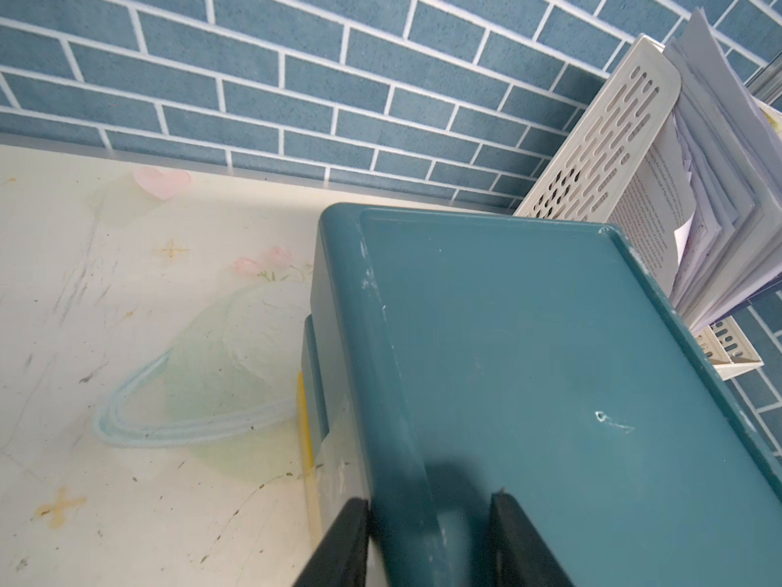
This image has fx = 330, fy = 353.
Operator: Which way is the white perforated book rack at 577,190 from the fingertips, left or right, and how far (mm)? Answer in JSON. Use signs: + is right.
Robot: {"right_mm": 177}
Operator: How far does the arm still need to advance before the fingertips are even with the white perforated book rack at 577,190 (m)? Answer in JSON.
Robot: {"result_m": 0.348}
